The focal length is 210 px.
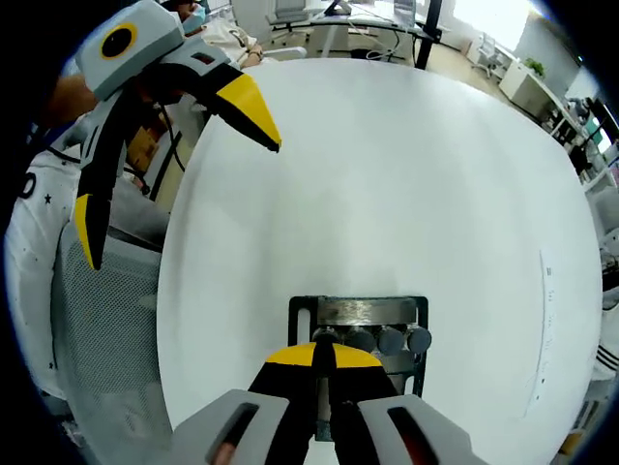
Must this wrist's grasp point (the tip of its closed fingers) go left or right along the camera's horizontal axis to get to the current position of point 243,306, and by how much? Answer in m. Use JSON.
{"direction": "left", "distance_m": 0.083}

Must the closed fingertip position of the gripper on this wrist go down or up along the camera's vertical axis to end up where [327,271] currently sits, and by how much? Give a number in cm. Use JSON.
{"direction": "up", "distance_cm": 3.6}

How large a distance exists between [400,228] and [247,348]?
207mm

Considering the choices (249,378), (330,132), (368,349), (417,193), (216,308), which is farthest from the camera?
(330,132)

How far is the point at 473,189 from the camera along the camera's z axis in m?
0.222

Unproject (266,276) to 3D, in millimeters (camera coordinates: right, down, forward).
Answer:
(-54, 31, 204)

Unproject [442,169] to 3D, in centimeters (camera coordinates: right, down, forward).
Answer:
(17.0, -10.6, 23.1)

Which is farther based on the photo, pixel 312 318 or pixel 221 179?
pixel 221 179

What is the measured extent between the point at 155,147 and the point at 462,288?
201.4cm

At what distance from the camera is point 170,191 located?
110.3cm

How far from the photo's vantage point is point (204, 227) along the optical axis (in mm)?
223

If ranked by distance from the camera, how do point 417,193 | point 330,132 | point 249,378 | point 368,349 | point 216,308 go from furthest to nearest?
point 330,132 → point 417,193 → point 216,308 → point 249,378 → point 368,349

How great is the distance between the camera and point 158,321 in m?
0.193

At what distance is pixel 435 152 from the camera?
240mm

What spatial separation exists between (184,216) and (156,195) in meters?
1.328

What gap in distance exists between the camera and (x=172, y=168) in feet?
3.776

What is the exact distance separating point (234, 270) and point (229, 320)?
0.054 metres

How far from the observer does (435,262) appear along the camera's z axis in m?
0.199

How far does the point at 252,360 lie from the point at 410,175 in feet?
0.919

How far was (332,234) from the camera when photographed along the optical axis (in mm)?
213

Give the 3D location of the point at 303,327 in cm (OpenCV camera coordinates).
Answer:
(-1.5, 7.9, 18.6)

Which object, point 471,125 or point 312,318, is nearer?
point 312,318

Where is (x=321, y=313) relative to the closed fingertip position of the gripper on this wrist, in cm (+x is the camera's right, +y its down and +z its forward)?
(-0.2, -1.1, 2.3)

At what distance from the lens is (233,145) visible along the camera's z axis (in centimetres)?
25.7

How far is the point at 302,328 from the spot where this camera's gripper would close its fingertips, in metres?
0.066

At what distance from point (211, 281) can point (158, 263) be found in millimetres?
104

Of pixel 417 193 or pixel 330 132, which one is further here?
pixel 330 132
